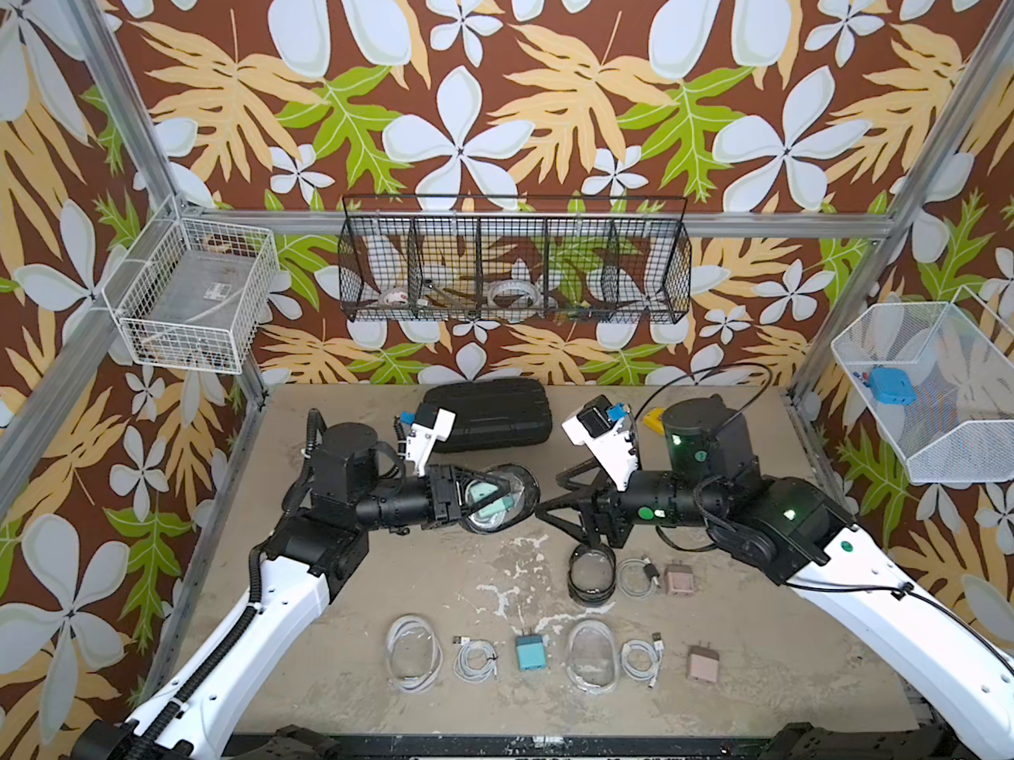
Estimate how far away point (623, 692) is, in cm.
84.5
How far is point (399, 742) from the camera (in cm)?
81.8
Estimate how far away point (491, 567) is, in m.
0.97
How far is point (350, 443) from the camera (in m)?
0.58
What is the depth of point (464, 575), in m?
0.96
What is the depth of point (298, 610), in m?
0.51
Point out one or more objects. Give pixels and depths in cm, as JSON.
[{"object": "teal charger", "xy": [531, 650], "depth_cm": 86.4}, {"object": "white wire basket", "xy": [196, 295], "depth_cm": 87.0}, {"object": "pink charger", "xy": [703, 661], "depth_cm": 85.5}]
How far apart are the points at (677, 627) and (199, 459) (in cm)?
89.5
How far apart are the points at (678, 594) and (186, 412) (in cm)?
90.8
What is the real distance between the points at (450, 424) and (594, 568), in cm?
42.1
